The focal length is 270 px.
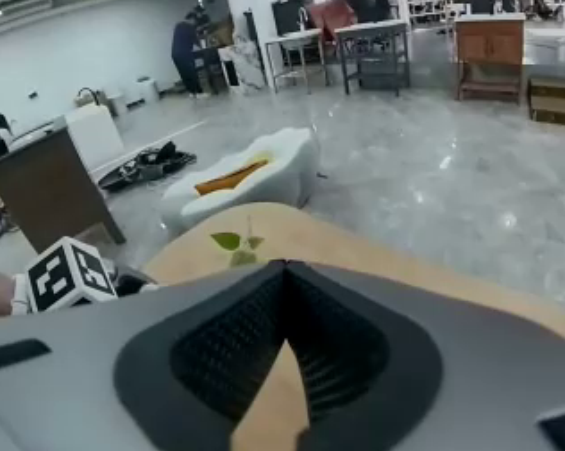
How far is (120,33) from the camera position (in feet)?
14.19

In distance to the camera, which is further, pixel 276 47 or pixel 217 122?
pixel 276 47

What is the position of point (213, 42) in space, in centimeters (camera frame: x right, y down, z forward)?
(-135.3, -334.3, 416.6)

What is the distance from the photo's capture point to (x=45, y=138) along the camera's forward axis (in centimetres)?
109.3

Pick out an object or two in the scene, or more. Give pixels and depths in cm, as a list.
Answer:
- table (462, 285): 49.3 cm

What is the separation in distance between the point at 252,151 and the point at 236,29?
365.8cm

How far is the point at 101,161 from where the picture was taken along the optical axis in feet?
9.60

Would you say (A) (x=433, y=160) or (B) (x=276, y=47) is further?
(B) (x=276, y=47)

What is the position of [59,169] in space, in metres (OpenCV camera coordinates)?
(-1.196, -0.213, 1.208)

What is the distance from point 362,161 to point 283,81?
2974 millimetres

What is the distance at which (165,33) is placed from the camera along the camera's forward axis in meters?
4.85

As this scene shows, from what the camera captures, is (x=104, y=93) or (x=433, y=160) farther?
(x=104, y=93)

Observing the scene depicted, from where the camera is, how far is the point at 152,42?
4808mm

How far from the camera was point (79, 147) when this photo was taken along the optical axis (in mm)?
2692

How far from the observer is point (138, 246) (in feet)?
5.33

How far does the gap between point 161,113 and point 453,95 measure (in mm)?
4444

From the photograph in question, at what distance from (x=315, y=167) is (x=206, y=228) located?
0.75m

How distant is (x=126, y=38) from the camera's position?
14.598 feet
